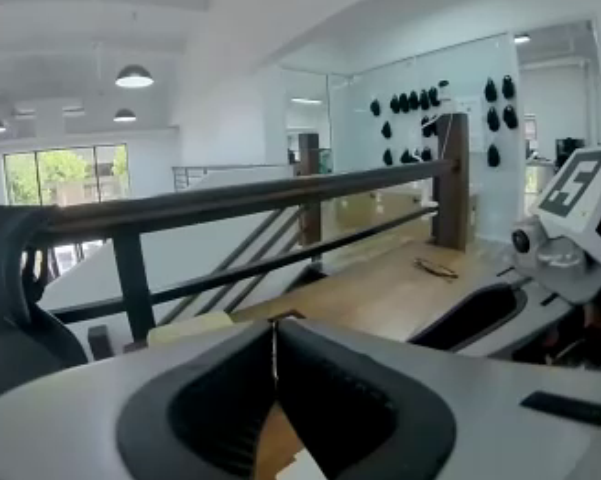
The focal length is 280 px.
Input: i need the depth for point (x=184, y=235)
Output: About 201 cm.
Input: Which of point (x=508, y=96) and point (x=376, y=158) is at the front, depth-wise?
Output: Point (x=508, y=96).
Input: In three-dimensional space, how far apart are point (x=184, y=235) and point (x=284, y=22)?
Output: About 213 cm.
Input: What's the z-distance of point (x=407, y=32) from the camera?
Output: About 261 cm.
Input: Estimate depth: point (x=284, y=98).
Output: About 327 cm.
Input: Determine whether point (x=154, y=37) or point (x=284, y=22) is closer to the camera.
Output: Point (x=284, y=22).
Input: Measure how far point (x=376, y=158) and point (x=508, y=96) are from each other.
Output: About 201 cm.
